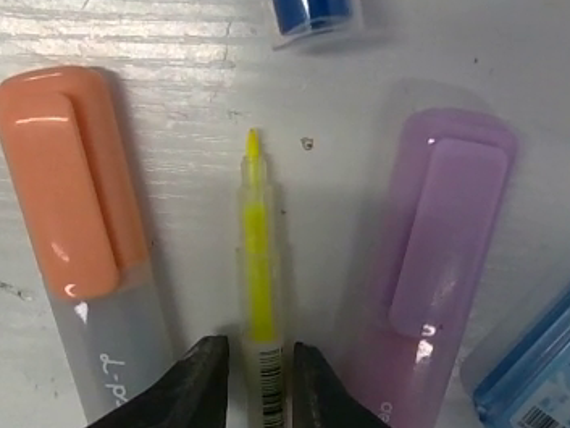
Input: What's the camera's distance to the surface at (386,330)?
Output: Depth: 133 mm.
Input: Along the viewing direction, how far away is the surface at (396,60)?
Output: Close to 133 mm.
Input: How far does the surface at (244,175) lie from the point of view of this shot?
Output: The camera is 138 mm from the surface at (244,175).
Input: What's the 3D distance the surface at (386,330) to the surface at (15,210)?
Output: I'd say 86 mm.
